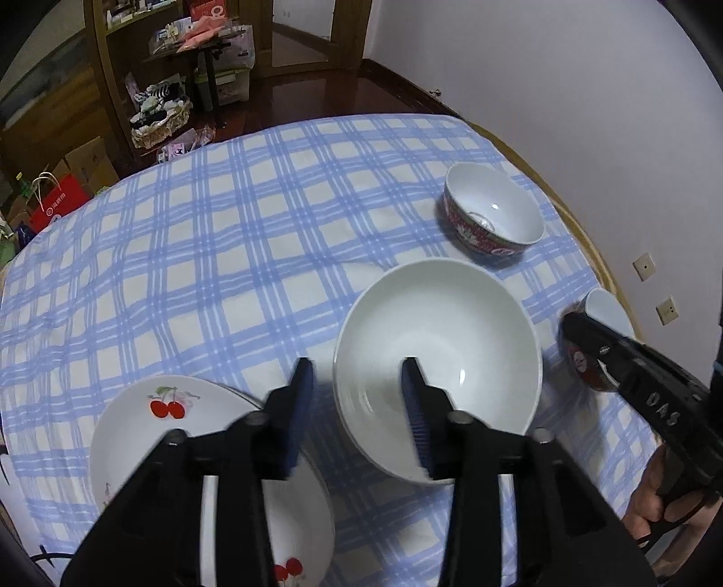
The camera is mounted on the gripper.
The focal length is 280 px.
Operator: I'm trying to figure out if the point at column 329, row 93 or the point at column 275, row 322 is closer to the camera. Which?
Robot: the point at column 275, row 322
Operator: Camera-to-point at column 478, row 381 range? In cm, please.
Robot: 18.7cm
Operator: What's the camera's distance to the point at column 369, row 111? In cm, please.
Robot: 125.9cm
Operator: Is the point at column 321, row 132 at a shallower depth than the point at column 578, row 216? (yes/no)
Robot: yes
